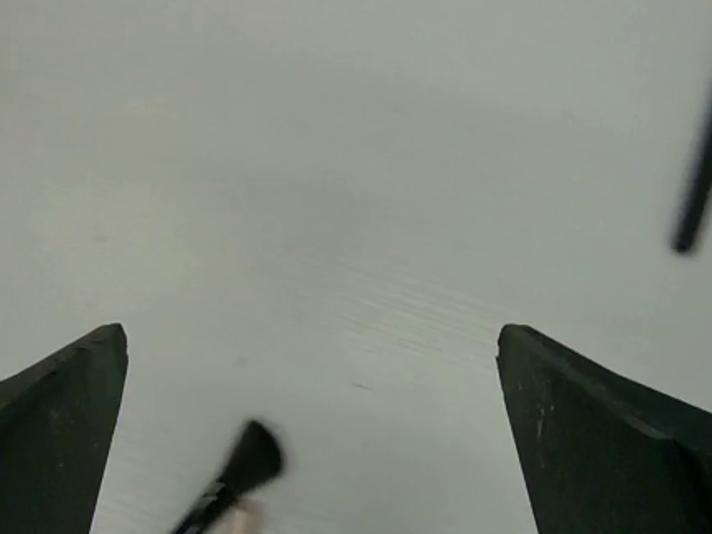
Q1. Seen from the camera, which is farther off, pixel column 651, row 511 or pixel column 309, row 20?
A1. pixel column 309, row 20

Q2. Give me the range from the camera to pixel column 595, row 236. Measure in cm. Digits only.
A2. 33.4

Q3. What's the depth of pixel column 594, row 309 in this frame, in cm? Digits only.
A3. 32.8

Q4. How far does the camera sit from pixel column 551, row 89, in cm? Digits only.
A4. 34.7

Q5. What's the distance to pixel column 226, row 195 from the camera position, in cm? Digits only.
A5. 34.0

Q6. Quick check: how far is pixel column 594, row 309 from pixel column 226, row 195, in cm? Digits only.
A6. 19.5

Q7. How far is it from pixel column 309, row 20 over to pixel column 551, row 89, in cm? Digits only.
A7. 13.7

